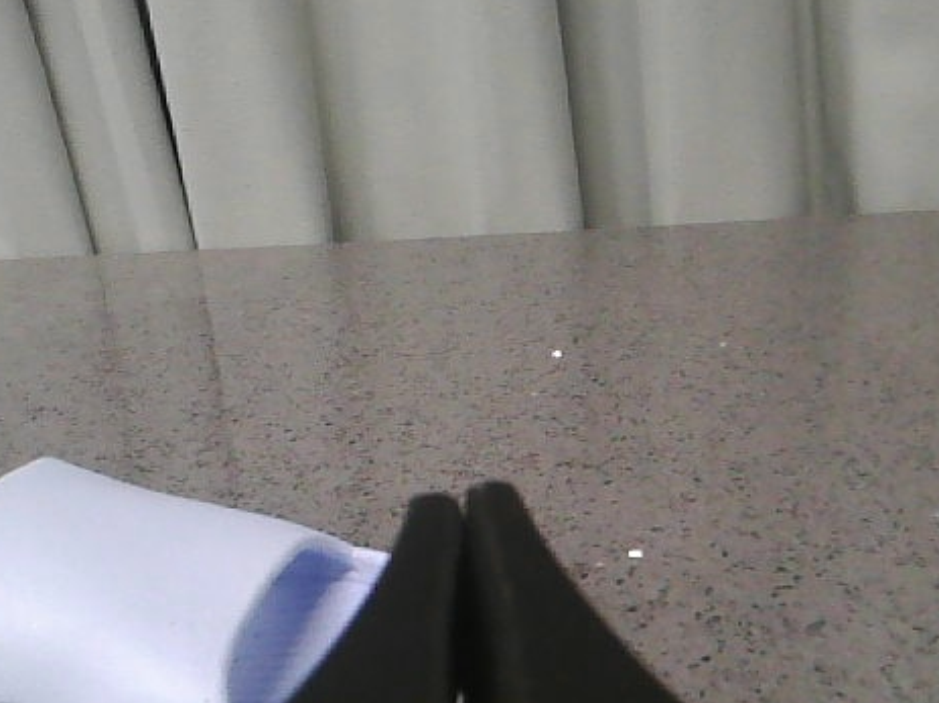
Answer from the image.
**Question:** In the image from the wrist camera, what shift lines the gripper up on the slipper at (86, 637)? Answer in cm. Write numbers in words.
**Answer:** eight centimetres to the left and seven centimetres down

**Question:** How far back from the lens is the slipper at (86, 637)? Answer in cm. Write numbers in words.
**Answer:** twenty-one centimetres

